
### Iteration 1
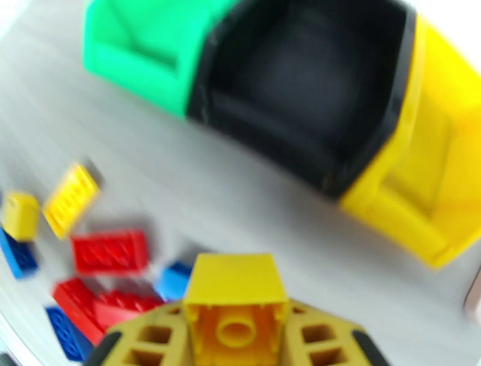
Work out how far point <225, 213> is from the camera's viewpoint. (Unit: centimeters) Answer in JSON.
{"answer_cm": 18.9}
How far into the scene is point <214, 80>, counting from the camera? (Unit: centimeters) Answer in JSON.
{"answer_cm": 15.3}

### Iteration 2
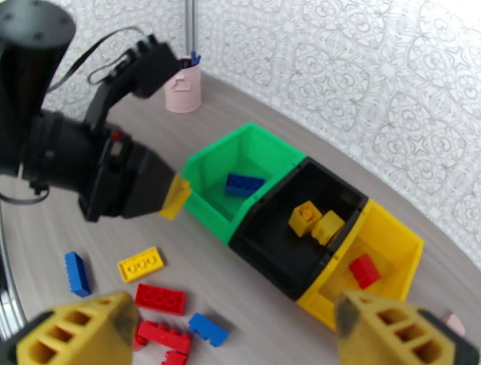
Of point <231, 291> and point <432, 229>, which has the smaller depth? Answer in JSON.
{"answer": "point <231, 291>"}
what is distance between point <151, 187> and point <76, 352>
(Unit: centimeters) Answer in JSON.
{"answer_cm": 15.9}
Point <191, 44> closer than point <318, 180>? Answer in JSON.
{"answer": false}

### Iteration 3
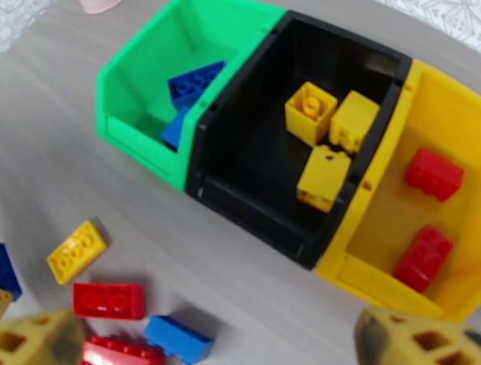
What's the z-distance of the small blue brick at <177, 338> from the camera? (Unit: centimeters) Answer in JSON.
{"answer_cm": 22.5}

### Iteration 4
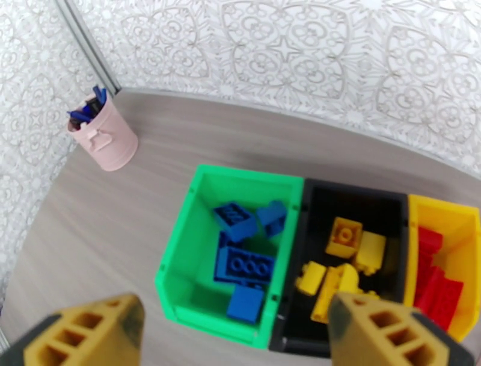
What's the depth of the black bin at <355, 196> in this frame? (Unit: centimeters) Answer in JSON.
{"answer_cm": 23.9}

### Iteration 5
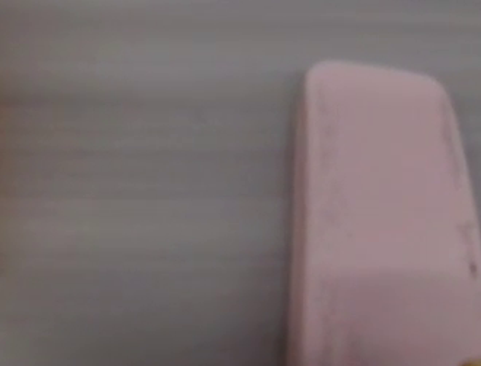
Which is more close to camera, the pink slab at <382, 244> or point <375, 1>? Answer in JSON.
{"answer": "pink slab at <382, 244>"}
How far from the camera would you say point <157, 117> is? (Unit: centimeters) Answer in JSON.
{"answer_cm": 27.1}
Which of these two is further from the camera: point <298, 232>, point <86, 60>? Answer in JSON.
{"answer": "point <86, 60>"}
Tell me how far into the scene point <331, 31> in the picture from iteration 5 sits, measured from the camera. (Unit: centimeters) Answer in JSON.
{"answer_cm": 32.7}
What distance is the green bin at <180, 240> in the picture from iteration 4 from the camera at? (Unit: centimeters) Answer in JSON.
{"answer_cm": 25.7}
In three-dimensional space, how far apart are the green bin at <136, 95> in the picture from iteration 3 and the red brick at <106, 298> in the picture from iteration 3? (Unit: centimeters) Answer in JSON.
{"answer_cm": 20.2}
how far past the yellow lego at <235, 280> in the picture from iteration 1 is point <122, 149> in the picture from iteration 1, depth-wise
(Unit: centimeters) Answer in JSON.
{"answer_cm": 11.7}
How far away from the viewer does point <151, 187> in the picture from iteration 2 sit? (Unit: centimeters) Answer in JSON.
{"answer_cm": 19.5}
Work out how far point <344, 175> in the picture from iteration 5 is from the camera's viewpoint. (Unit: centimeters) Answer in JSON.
{"answer_cm": 22.2}
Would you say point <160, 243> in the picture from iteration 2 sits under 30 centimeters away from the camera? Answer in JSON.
{"answer": false}
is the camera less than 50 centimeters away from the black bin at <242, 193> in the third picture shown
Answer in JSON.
{"answer": true}
